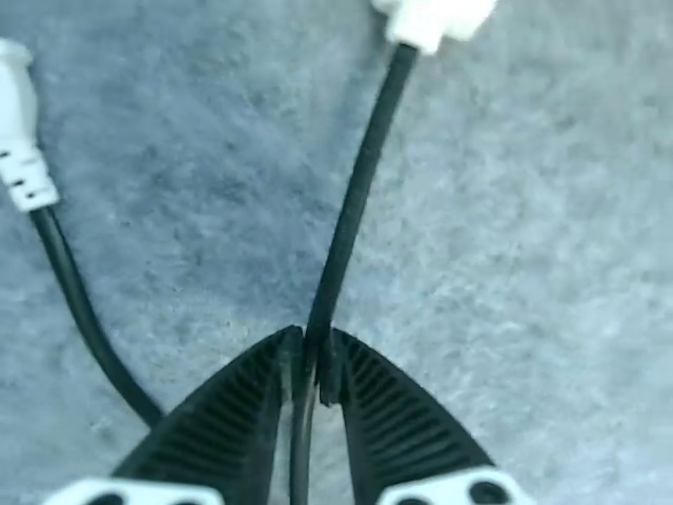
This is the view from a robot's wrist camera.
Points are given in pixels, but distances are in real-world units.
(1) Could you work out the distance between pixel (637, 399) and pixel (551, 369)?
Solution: Roughly 2.7 centimetres in a straight line.
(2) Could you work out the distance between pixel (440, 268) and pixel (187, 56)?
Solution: Roughly 8.7 centimetres in a straight line.
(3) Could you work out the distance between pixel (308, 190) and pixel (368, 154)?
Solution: Roughly 2.0 centimetres in a straight line.
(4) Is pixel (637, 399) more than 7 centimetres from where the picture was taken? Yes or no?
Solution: Yes
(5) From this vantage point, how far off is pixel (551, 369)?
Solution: The camera is 13.6 centimetres from pixel (551, 369).
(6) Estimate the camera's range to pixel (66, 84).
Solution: Somewhere near 12.4 centimetres.
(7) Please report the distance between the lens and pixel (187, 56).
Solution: Maybe 12.3 centimetres.
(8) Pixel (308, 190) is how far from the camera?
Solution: 12.9 centimetres or so.
